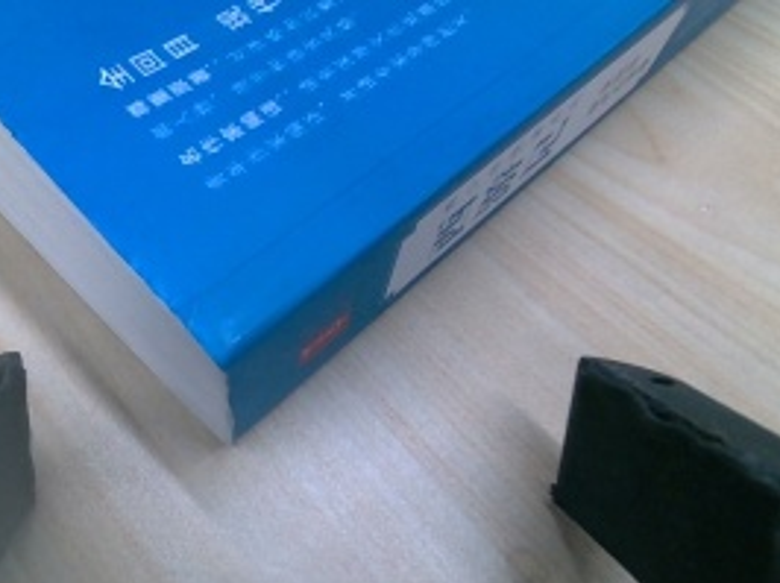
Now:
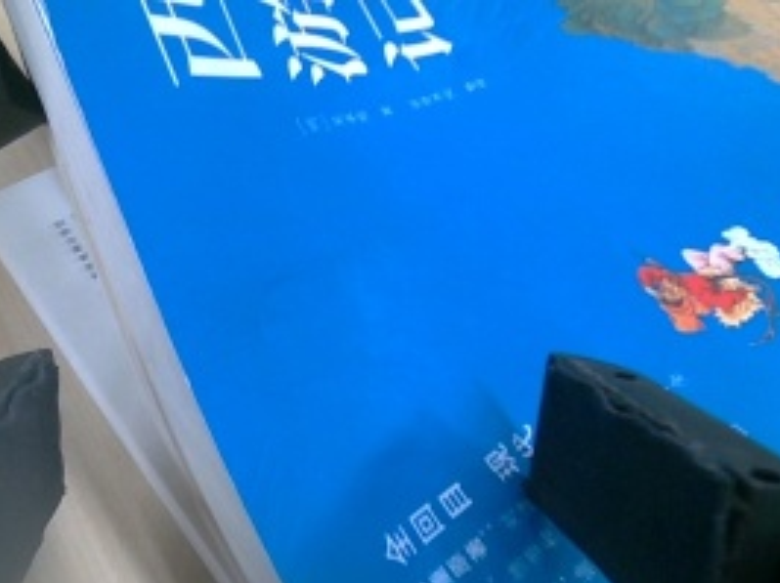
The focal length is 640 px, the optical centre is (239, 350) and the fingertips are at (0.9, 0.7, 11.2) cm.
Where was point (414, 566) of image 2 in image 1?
[131, 90]
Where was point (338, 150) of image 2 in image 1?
out of view
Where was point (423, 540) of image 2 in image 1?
[143, 74]
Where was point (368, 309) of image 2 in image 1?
out of view
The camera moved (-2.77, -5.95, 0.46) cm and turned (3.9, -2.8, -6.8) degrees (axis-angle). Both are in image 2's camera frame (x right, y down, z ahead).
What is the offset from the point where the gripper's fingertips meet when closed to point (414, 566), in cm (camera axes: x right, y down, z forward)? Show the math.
Same point in image 1: (131, 90)
Lens distortion: small
With the camera's turn undone = (131, 90) rotated by (-3.9, 2.8, 6.8) degrees = (193, 132)
Disparity in y = 132 - 566 = -434 px
Pixels from centre = 132 - 350 = -218 px
Depth = (focal length * move down - pixels from centre * move ahead) / disparity = (640 * (-5.95) - (-218) * 0.46) / (-434) = (-3808 - (-100.28)) / (-434) = -3707.72 / (-434) = 8.5 cm
Right of the camera = (x - centre x) * depth / focal length = (414 - 239) * 8.5 / 640 = 2.3 cm
Down from the camera = (y - centre y) * depth / focal length = (566 - 350) * 8.5 / 640 = 2.9 cm
Offset = (right, down, depth) - fingertips = (2.3, 2.9, 8.5) - (0.9, 0.7, 11.2) = (1.4, 2.2, -2.7) cm
Between the fingers? maybe
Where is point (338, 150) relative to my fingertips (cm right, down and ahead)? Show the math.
Same point in image 1: out of view, so can't triangulate
Depth by eye ~ 12.9 cm
Right of the camera = (x - centre x) * depth / focal length = (338 - 239) * 12.9 / 640 = 2.0 cm
Down from the camera = (y - centre y) * depth / focal length = (150 - 350) * 12.9 / 640 = -4.0 cm
Offset = (right, down, depth) - fingertips = (2.0, -4.0, 12.9) - (0.9, 0.7, 11.2) = (1.1, -4.7, 1.7) cm
Between the fingers? no
